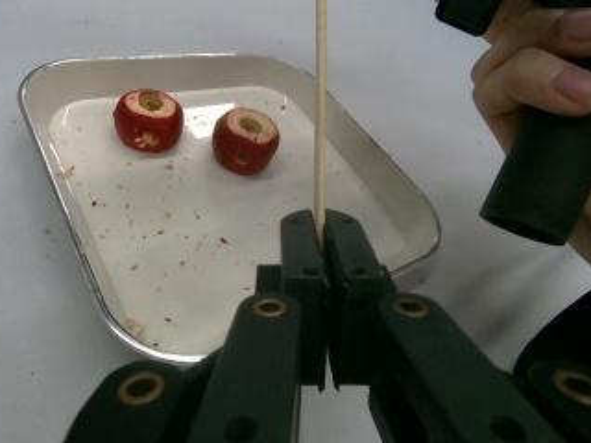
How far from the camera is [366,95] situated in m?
0.285

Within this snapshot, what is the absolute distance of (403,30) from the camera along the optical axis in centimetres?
39.9

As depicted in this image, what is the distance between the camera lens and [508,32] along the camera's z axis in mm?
125

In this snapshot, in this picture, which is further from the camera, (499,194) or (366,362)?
(499,194)

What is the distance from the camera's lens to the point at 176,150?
0.181m

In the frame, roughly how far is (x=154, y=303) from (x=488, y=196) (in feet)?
0.368

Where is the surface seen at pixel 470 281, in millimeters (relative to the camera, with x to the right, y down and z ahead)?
(84, 29, 197)

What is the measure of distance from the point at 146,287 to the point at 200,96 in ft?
0.392

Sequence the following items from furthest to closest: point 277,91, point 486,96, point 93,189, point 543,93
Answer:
1. point 277,91
2. point 93,189
3. point 486,96
4. point 543,93

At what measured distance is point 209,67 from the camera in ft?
0.702

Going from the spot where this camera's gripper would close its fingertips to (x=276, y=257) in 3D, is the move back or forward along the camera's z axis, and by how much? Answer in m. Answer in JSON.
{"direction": "forward", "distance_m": 0.049}

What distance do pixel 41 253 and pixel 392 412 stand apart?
124mm

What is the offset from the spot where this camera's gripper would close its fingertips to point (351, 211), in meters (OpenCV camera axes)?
(0.023, -0.012, 0.083)

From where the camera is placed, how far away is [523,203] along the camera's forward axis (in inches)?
4.46

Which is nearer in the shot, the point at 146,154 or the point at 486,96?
the point at 486,96

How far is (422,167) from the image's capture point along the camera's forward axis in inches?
9.82

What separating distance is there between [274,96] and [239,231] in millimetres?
107

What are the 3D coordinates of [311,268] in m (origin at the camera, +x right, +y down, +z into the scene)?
(0.003, 0.009, 0.079)

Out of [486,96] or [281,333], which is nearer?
[281,333]

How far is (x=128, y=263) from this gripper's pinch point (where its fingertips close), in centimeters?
6.8

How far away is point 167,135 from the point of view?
0.170 m

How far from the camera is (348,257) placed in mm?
80

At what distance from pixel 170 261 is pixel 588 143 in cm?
13.2

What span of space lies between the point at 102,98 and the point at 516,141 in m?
0.175

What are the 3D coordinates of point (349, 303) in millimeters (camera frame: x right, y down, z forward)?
(10, 15, 73)

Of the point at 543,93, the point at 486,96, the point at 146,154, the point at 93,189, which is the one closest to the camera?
the point at 543,93

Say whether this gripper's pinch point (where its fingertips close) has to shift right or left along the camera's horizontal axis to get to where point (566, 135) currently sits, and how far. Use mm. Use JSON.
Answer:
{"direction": "right", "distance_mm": 67}
